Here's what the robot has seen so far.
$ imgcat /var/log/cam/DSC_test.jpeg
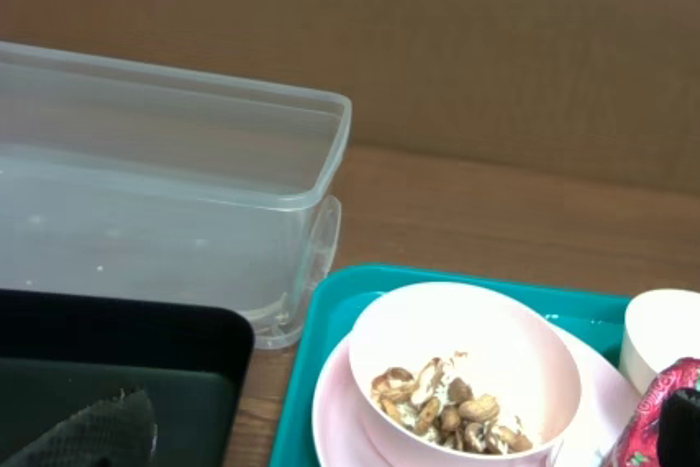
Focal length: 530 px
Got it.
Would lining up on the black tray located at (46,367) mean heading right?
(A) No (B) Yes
A

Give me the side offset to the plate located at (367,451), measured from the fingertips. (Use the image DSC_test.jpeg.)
left by 1.9 cm

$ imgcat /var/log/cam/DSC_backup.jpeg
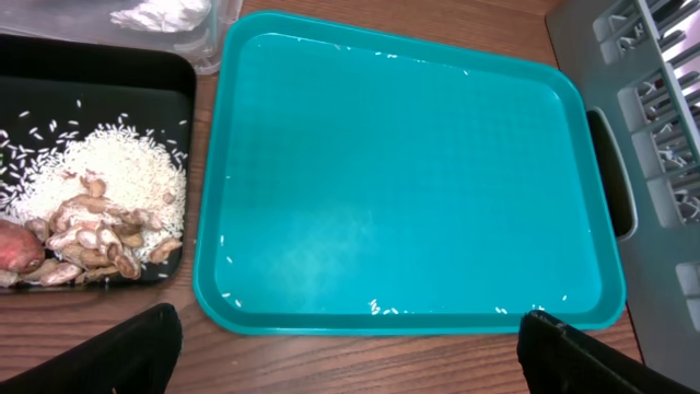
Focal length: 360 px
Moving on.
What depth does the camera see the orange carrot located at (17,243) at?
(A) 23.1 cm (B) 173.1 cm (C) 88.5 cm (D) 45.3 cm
A

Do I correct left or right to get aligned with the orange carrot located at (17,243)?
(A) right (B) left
B

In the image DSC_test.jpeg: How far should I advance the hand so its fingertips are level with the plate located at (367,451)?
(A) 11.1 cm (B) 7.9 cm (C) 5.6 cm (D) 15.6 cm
A

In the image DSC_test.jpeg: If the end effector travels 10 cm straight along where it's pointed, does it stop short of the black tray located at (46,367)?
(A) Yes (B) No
A

